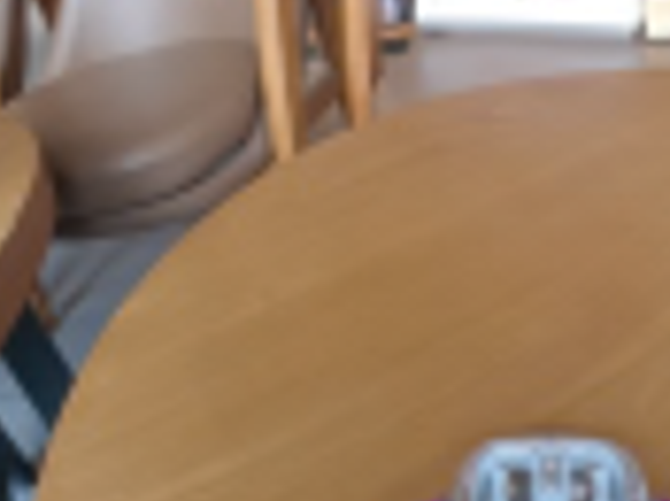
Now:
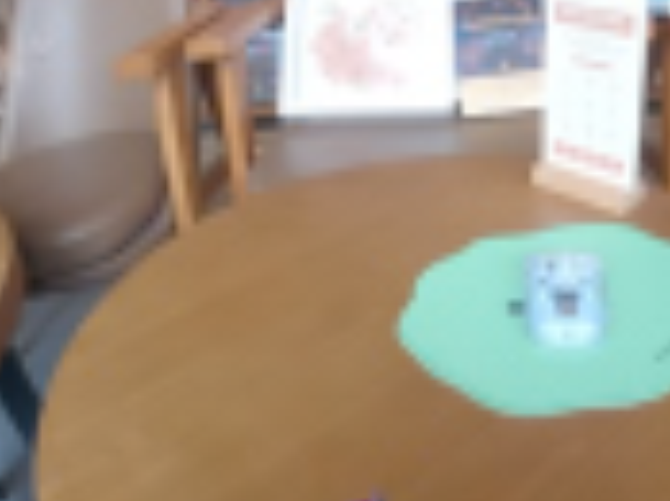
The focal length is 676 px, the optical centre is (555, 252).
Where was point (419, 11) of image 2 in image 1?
out of view
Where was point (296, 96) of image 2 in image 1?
out of view
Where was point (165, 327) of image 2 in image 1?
[279, 315]
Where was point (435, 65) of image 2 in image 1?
out of view
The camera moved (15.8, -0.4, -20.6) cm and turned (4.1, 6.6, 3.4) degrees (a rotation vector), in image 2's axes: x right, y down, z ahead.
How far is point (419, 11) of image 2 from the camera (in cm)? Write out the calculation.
Same point in image 1: out of view, so can't triangulate
Depth ~ 109.7 cm
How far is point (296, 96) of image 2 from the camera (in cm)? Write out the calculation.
Same point in image 1: out of view, so can't triangulate
Depth ~ 105.8 cm
